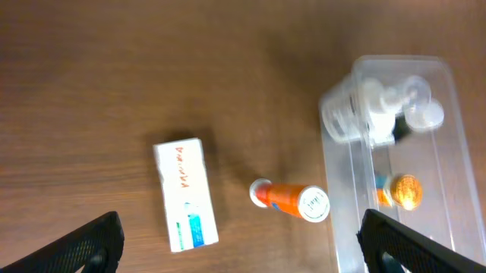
How far does the white box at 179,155 sit to either side of the jaws?
a. right 7 cm
b. left 7 cm
b.
how far from the white cap at 424,117 are the gripper tips right now
a. 3 cm
b. 6 cm
c. 12 cm
d. 25 cm
d.
Along the tool's pointing axis, how far past the tip is the white box?
a. 18 cm
b. 8 cm
a.
